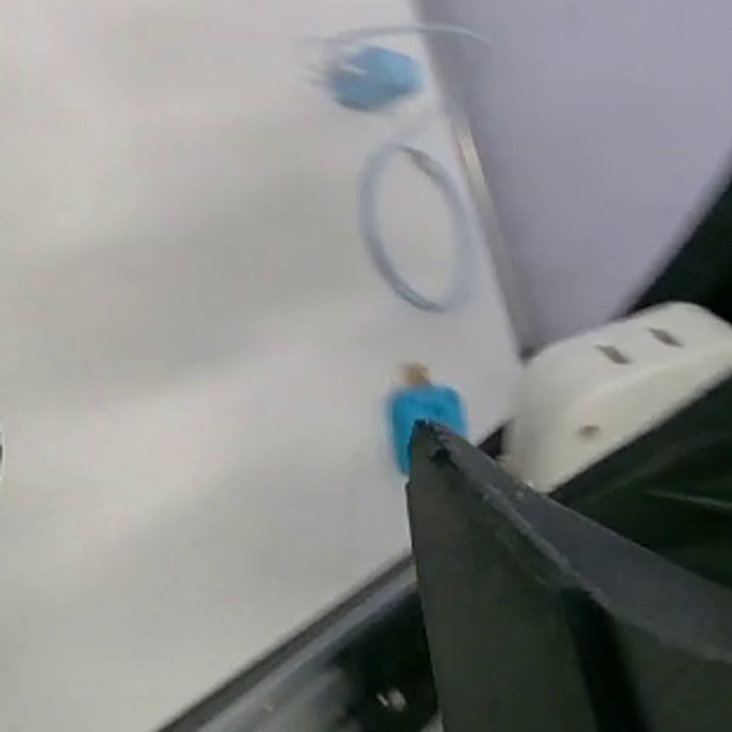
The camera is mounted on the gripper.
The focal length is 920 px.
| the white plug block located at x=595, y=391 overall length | 5 centimetres |
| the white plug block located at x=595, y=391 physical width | 2 centimetres |
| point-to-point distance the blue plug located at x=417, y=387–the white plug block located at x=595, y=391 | 41 centimetres |
